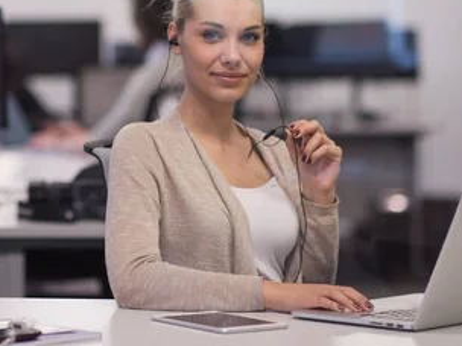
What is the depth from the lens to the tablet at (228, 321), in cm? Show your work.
Edge pixels: (163, 323), (284, 323)
Physical size across the view ≈ 19.5 cm
Apparent size = 284 - 163 = 121 px
Focal length ≈ 1310 px
Depth = focal length * physical size / apparent size = 1310 * 19.5 / 121 = 211.1 cm
